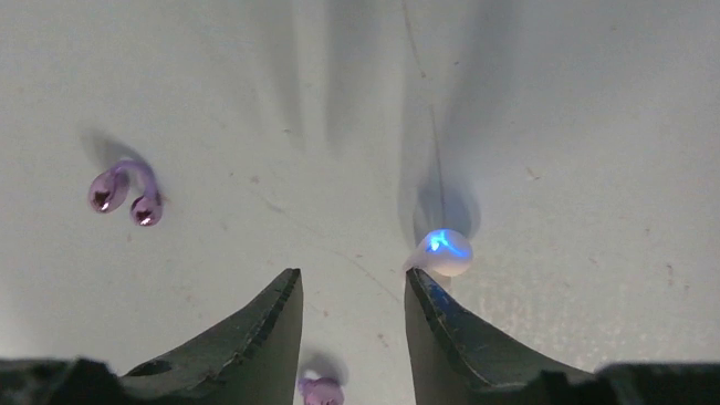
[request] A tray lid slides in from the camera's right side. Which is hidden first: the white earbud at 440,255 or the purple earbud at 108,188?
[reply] The white earbud.
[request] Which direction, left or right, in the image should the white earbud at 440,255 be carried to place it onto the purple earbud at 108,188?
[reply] Left.
